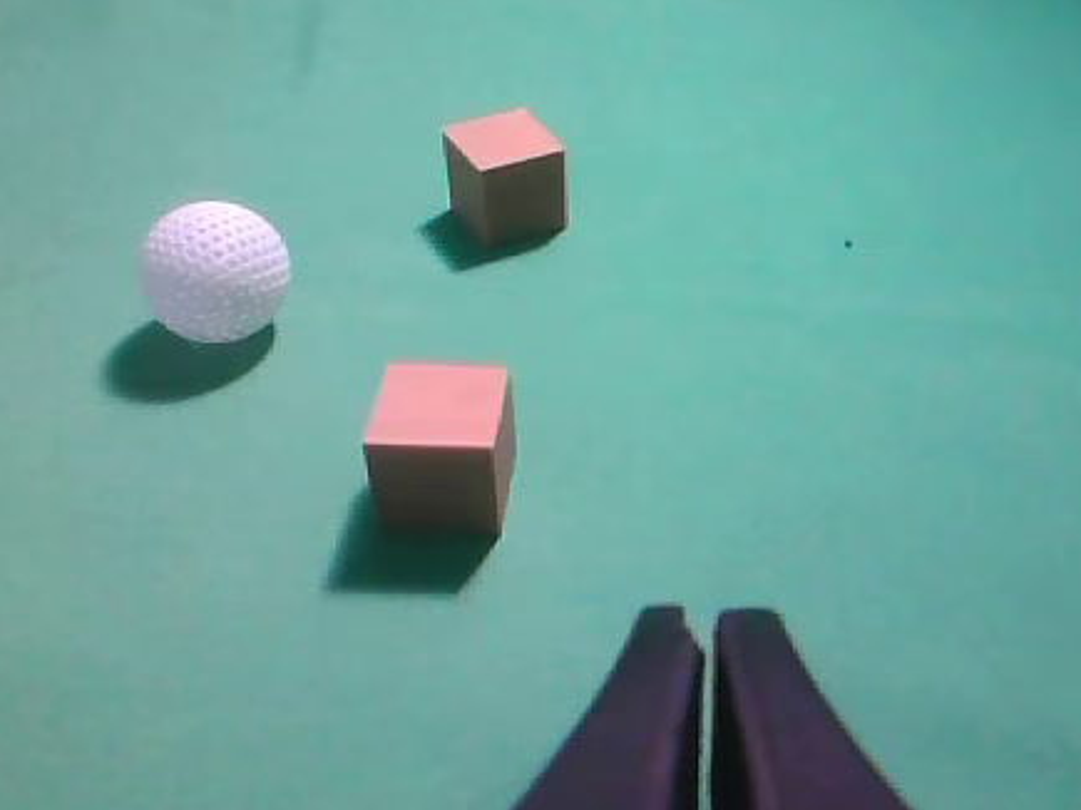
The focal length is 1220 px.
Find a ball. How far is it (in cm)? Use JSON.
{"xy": [217, 264], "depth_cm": 32.9}
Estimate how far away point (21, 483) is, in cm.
30.8
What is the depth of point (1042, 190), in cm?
43.9
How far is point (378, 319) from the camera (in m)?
0.366
